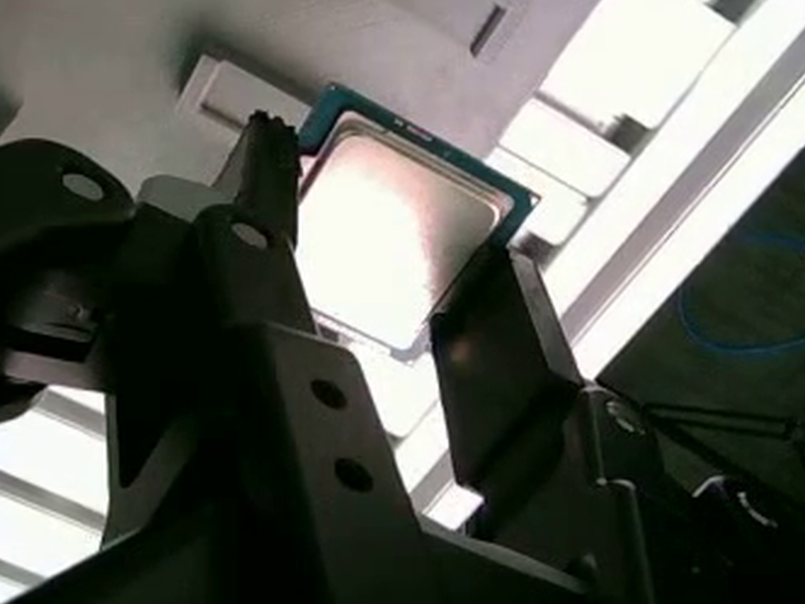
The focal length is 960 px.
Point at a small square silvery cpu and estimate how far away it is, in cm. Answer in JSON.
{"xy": [398, 207], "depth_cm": 15.3}
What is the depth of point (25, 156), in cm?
11.3
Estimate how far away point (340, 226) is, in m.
0.15
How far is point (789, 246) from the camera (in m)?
1.22
